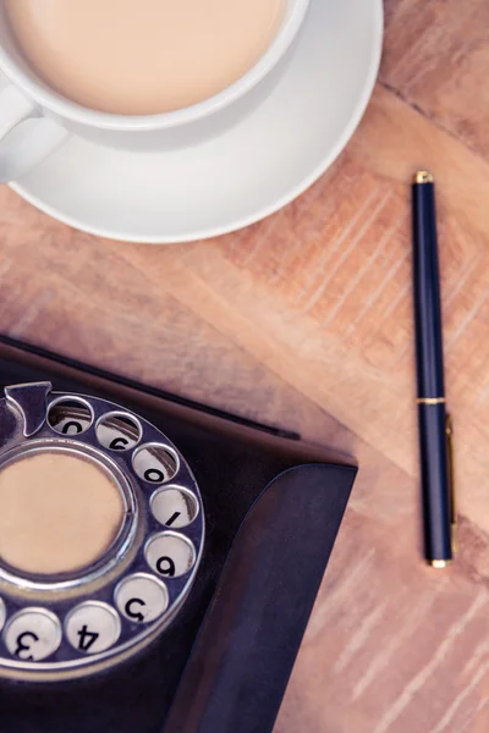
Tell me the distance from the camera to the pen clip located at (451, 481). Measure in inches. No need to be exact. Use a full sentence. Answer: Judging by eye, the pen clip located at (451, 481) is 16 inches from the camera.
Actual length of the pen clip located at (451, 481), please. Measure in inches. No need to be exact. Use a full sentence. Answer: End to end, the pen clip located at (451, 481) spans about 2 inches.
